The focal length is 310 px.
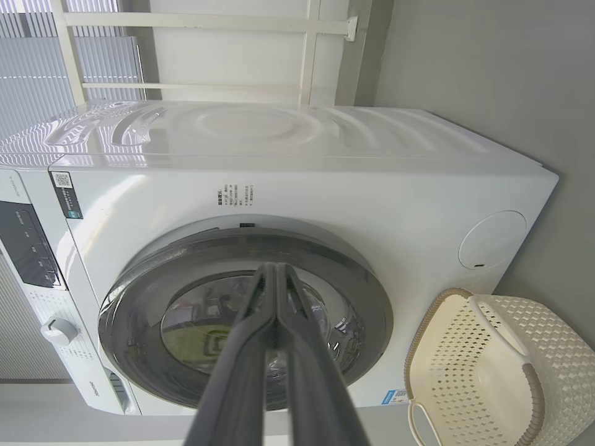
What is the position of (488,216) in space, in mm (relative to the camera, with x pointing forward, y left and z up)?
(433, -258, 8)

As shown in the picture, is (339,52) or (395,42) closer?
(395,42)

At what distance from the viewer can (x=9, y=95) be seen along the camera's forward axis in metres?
0.952

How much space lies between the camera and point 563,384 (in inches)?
13.32

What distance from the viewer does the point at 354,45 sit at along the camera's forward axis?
1022 mm

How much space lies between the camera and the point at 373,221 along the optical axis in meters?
0.410

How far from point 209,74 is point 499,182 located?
1019 mm

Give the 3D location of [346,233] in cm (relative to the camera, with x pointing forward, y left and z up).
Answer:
(41.2, -6.4, -1.6)

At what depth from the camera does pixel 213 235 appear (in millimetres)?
354

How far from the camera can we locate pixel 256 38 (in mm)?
1055

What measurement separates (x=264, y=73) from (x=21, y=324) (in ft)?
5.585

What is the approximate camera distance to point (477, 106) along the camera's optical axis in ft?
2.016

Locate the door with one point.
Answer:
(201,318)

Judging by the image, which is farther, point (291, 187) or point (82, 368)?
point (82, 368)

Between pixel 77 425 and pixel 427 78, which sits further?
pixel 77 425

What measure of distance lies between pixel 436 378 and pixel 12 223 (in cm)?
71.1

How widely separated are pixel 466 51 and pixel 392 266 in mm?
498

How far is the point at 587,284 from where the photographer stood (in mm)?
423
